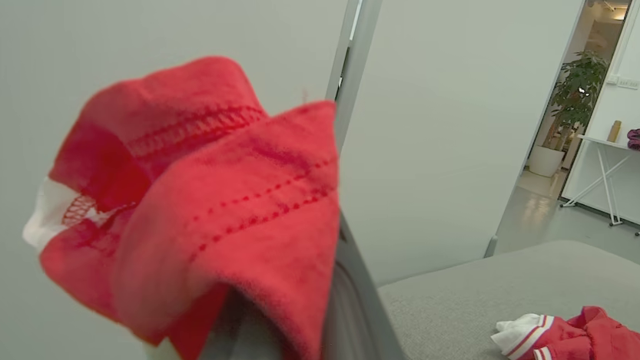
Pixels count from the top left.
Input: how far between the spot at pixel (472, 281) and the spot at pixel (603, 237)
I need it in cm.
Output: 327.0 centimeters
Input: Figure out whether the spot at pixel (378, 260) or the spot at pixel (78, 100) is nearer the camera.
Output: the spot at pixel (78, 100)
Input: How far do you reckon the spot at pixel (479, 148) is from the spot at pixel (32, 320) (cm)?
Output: 120.1 centimeters
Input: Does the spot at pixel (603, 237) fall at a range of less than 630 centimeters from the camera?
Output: yes
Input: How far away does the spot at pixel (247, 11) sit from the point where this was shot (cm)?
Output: 57.6 centimeters
